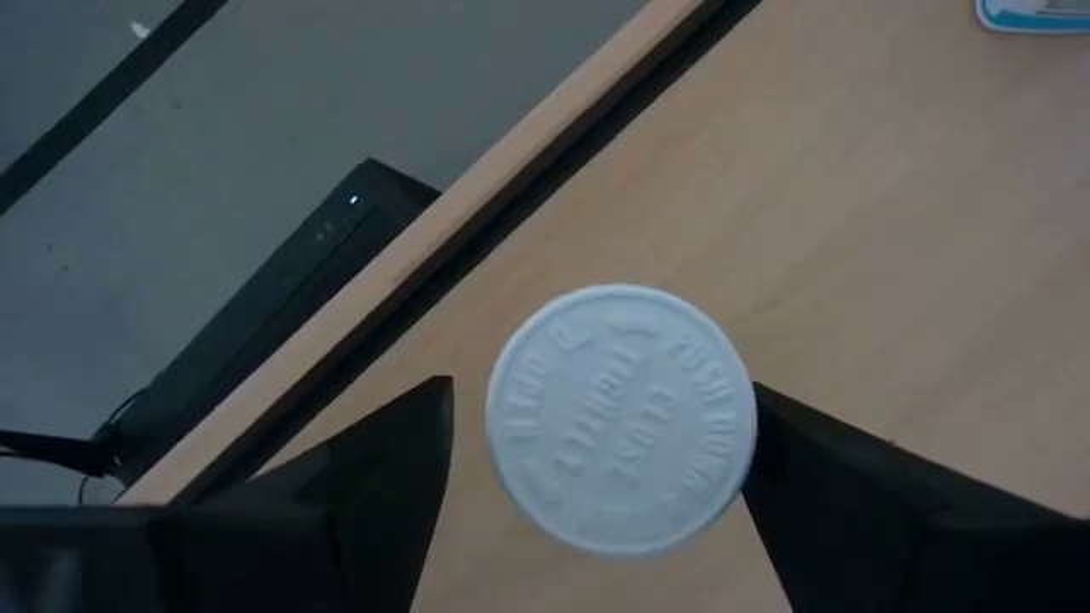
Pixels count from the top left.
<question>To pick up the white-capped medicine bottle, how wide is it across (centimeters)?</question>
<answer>Maybe 4.0 cm.</answer>
